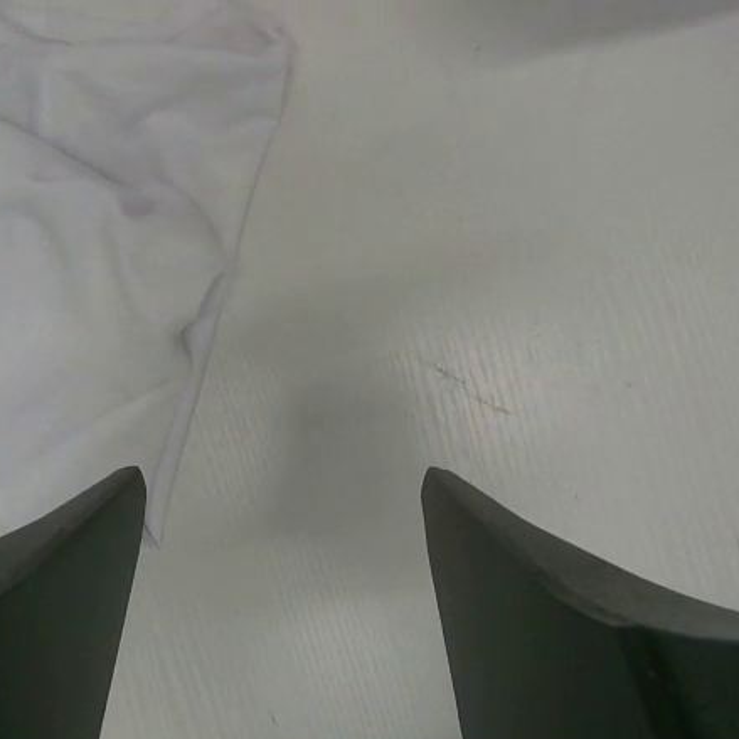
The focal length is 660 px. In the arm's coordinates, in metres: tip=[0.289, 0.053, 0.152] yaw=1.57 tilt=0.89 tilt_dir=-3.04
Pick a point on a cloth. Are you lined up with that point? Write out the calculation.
Cloth: at (36, 172)
Where the gripper would land if it went straight down: (319, 453)
Error right in the image ≈ -0.127 m
Error up in the image ≈ 0.126 m
Image right, in the arm's axes = (cos(yaw), sin(yaw)) = (cos(1.57), sin(1.57)) = (0.001, 1.000)
Image up, in the arm's axes = (-sin(yaw), cos(yaw)) = (-1.000, 0.001)
Move = error right * image right + error up * image up = -0.127 * (0.001, 1.000) + 0.126 * (-1.000, 0.001) = (-0.126, -0.127) m
Goal = tip + move = (0.289, 0.053) + (-0.126, -0.127) = (0.163, -0.074) m
Distance to move = sqrt((-0.126)^2 + (-0.127)^2) = 0.179 m
Lined up (within 0.02 m)? 0.179 >= 0.02, so no
